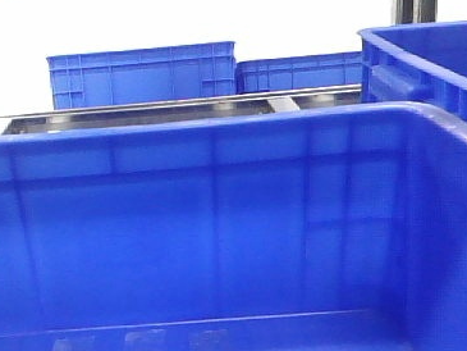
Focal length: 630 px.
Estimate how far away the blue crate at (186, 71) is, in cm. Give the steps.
Physical size ≈ 43.2 cm
Edges: (51, 83), (234, 67)
Apparent size = √((234 - 51)² + (83 - 67)²) = 184 px
Depth = focal length × physical size / apparent size = 630 × 43.2 / 184 = 147.9 cm
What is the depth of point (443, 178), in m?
0.387
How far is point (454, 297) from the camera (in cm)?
38.0
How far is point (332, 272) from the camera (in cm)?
47.8
